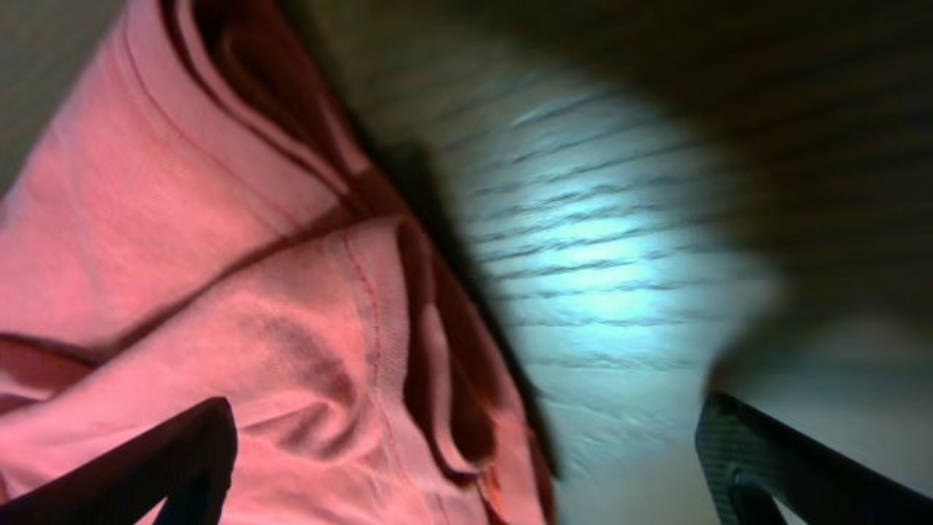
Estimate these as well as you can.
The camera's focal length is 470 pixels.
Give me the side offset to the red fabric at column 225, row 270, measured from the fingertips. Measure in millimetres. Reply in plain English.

The side offset from the fingertips to the red fabric at column 225, row 270 works out to 61 mm to the left.

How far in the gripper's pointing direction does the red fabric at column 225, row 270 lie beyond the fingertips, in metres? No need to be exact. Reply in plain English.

The approach depth from the fingertips to the red fabric at column 225, row 270 is about 0.04 m.

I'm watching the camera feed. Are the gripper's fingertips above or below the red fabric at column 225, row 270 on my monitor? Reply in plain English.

In the picture, the gripper's fingertips are below the red fabric at column 225, row 270.

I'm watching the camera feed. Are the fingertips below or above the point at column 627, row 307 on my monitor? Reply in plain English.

The fingertips appear below the point at column 627, row 307 in the photo.

